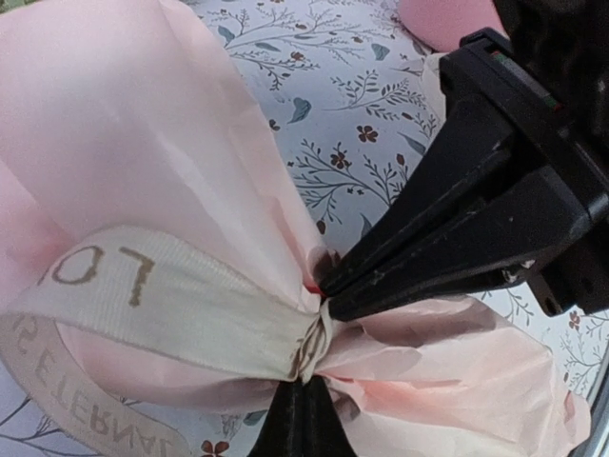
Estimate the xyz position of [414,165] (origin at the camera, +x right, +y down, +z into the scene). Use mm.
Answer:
(79, -41, 216)

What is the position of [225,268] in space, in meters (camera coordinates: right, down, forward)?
(-0.016, 0.010, 0.068)

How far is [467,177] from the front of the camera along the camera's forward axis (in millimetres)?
80

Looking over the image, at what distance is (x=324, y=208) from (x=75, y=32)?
0.152m

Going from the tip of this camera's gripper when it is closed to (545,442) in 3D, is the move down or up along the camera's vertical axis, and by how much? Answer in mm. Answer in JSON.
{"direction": "down", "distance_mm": 56}

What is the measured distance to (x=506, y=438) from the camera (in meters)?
0.103

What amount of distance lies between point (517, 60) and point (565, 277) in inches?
3.10

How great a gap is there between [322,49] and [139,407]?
0.286 m

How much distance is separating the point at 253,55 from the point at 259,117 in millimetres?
156

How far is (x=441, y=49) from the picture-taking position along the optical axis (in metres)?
0.295

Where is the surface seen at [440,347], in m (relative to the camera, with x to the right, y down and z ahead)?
(0.046, 0.041, 0.096)

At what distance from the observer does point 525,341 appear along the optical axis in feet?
0.377

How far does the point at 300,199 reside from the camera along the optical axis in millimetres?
108

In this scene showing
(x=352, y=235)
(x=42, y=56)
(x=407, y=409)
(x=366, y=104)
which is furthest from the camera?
(x=366, y=104)

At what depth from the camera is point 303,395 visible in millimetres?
79

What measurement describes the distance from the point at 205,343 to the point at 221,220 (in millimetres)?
26

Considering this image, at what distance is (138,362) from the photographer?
0.088 meters

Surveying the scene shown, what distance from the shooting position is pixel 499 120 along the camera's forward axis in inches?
2.98

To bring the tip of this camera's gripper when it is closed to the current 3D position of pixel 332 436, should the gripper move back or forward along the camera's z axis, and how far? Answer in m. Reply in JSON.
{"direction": "back", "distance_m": 0.033}

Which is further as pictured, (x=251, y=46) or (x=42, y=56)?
(x=251, y=46)

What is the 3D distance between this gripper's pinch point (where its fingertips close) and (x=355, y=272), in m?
0.040

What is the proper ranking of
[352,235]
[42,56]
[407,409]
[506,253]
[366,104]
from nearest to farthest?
[42,56], [506,253], [407,409], [352,235], [366,104]

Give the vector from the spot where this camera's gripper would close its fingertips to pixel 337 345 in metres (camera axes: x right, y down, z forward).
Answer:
(0.011, -0.015, 0.000)

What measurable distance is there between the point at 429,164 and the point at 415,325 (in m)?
0.054

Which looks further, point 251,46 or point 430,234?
point 251,46

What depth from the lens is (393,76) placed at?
10.26 inches

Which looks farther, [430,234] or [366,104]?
[366,104]
